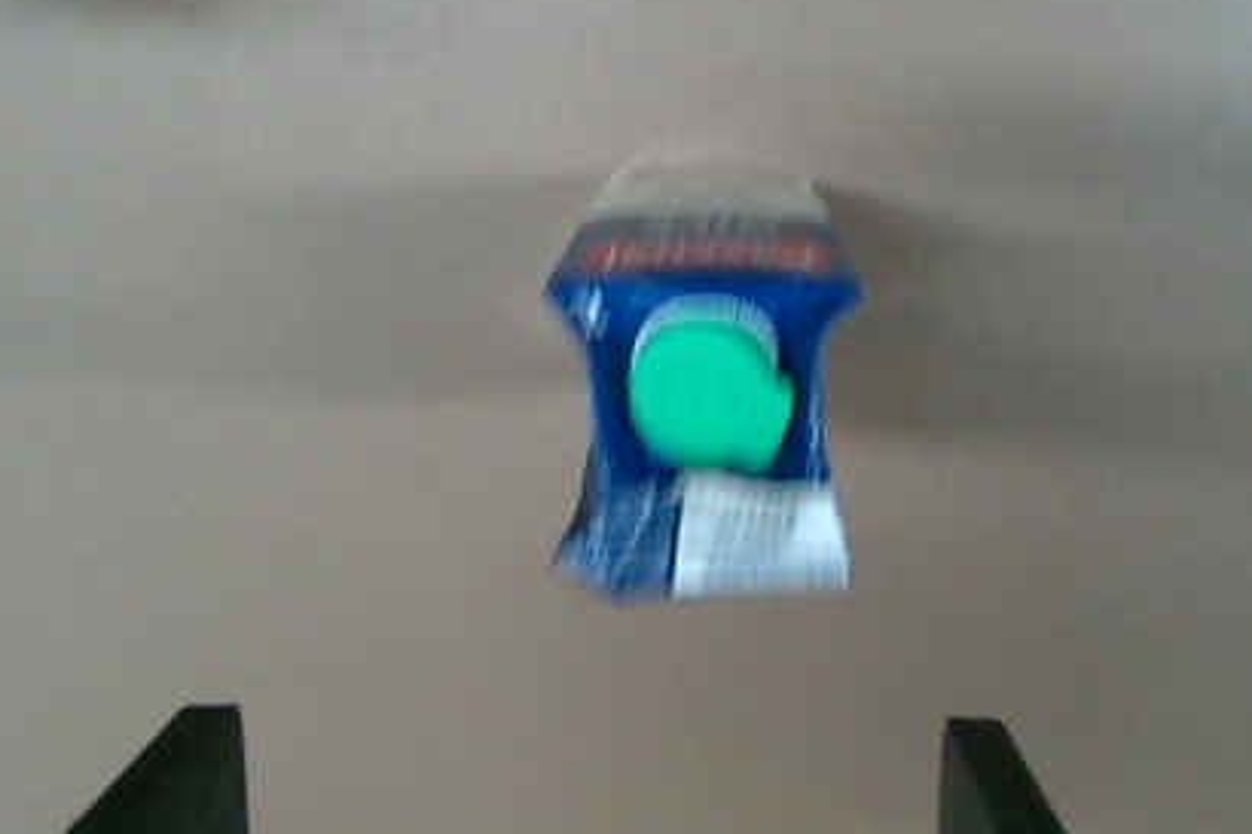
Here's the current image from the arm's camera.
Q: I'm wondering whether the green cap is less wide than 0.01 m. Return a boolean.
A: false
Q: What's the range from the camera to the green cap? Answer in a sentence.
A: Its depth is about 0.254 m.
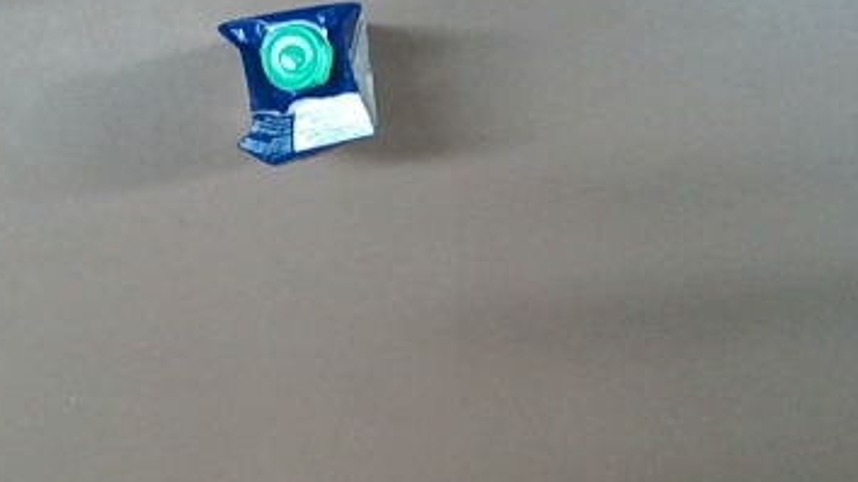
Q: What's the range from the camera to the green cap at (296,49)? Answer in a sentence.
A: Its depth is about 0.445 m.
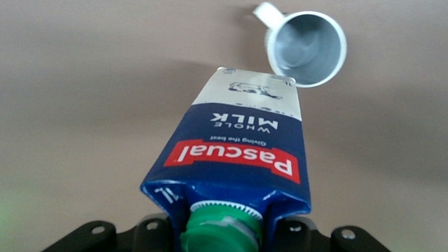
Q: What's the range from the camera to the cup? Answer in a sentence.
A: Its depth is about 0.413 m.
